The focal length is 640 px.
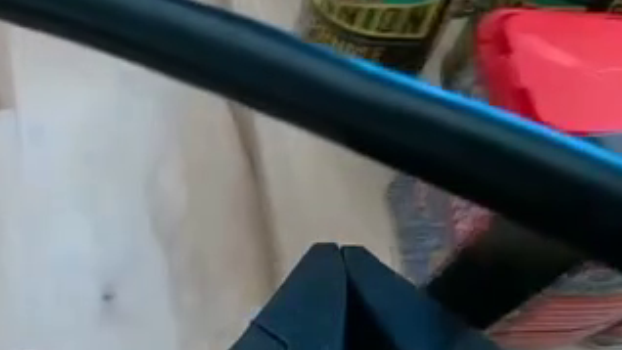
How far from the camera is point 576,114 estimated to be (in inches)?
5.18

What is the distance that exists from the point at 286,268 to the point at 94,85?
0.116 m

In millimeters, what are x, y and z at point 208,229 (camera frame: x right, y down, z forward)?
(-40, 21, 244)

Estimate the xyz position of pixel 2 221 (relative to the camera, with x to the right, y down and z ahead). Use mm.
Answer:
(-114, 17, 230)

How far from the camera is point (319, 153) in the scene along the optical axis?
0.271 m

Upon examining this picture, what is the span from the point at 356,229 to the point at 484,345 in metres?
0.185

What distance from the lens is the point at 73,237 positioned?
0.232 m

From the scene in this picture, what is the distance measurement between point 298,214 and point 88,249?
81 millimetres

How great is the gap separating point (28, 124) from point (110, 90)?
0.120 ft

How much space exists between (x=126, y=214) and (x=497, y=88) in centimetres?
15.5

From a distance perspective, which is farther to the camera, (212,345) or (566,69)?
(212,345)

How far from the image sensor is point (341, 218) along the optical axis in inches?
10.12

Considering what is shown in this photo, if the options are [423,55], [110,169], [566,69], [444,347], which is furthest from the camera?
[110,169]

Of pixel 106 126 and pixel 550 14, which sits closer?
pixel 550 14

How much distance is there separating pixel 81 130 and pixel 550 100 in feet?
0.623

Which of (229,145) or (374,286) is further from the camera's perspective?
(229,145)

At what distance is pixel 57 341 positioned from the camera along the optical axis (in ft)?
0.696

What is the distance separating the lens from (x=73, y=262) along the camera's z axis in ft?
0.746

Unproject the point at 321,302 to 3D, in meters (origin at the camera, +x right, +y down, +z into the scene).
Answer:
(0.001, 0.016, 0.082)

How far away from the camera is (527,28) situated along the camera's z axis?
14.4cm

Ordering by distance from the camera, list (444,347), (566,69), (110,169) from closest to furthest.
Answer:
(444,347) → (566,69) → (110,169)

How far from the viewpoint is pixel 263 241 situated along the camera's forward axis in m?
0.245

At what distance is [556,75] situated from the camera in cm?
13.7
